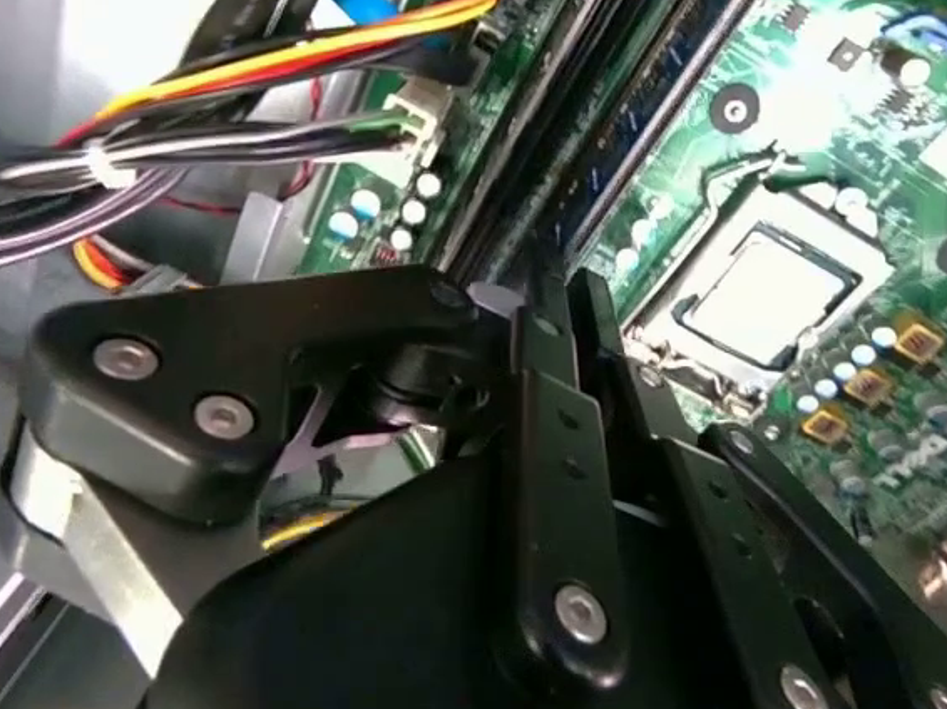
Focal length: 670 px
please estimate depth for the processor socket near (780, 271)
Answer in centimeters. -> 17.7 centimeters
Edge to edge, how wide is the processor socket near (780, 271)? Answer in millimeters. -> 56 millimeters
